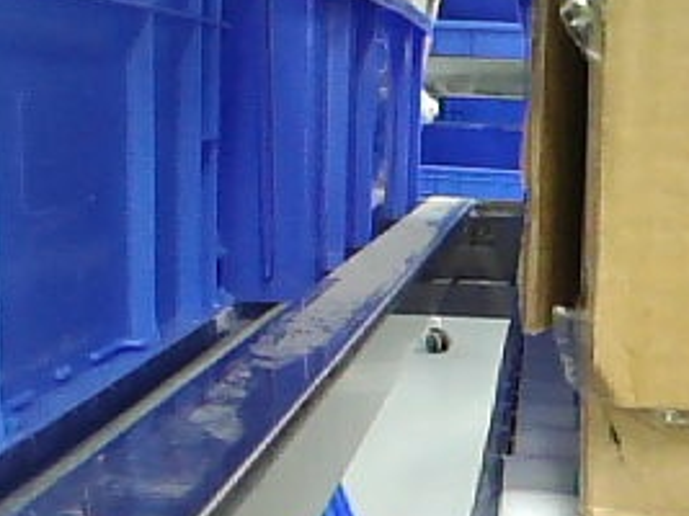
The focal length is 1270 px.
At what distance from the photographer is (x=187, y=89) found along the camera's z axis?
0.547m

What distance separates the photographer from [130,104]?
1.563 feet

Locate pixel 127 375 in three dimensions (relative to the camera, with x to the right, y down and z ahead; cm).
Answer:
(-7.8, 4.3, 47.1)

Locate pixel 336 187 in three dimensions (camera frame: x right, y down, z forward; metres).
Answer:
(-0.004, -0.038, 0.689)

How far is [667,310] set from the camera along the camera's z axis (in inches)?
11.72

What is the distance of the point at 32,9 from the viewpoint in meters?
0.383

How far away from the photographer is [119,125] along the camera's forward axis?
1.542 ft

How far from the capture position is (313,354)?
44.8 centimetres

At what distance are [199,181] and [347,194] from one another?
0.188 metres

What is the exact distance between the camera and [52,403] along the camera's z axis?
1.335ft

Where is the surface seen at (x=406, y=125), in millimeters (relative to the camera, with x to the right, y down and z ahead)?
(47, -100, 958)

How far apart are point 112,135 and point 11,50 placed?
91mm

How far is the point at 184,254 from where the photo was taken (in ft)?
1.830

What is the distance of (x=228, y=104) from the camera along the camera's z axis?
2.028 feet
